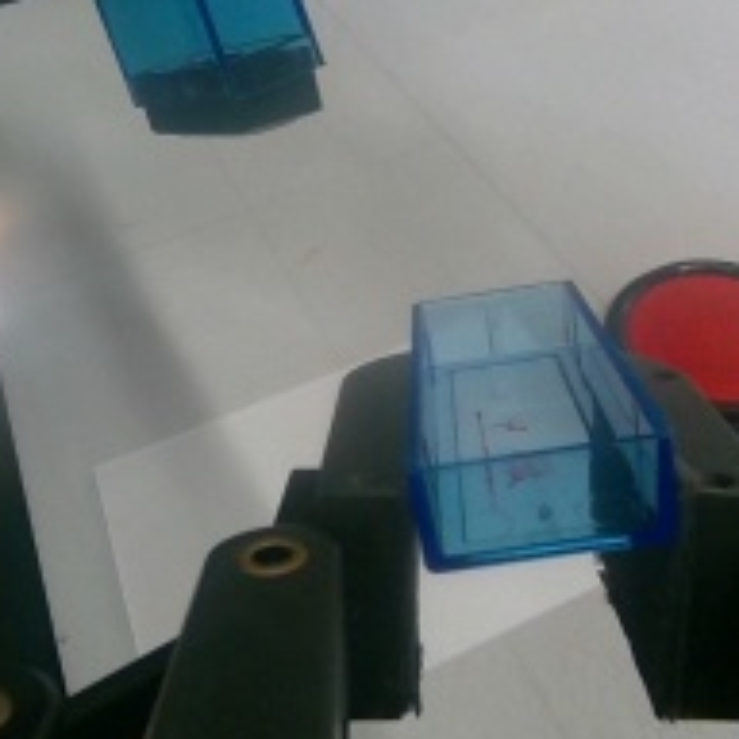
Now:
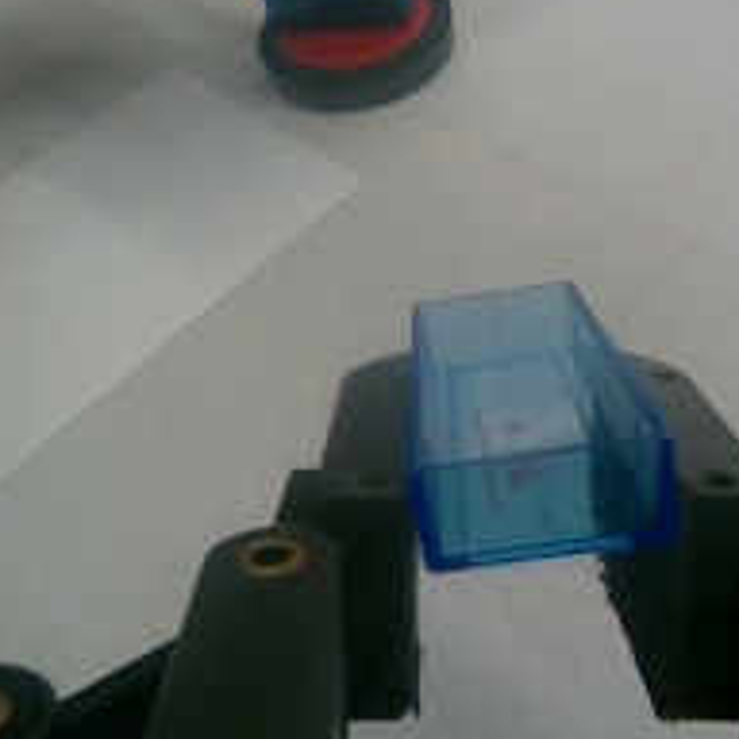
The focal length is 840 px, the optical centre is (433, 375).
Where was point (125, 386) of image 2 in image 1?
hidden
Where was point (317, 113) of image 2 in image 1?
hidden
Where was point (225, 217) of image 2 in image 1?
hidden
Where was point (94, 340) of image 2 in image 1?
hidden
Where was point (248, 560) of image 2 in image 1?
on the gripper
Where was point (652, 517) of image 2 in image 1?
on the gripper
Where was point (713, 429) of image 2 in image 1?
on the gripper
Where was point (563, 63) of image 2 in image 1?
out of view
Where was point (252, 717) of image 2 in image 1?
on the gripper
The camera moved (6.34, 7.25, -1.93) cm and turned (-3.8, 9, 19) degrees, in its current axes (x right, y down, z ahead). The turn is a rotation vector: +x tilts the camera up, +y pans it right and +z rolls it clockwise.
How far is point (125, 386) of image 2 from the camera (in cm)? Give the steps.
Match in image 1: hidden, so can't triangulate
Depth ~ 23.2 cm
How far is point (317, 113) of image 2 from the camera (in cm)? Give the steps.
Match in image 1: hidden, so can't triangulate
Depth ~ 28.5 cm
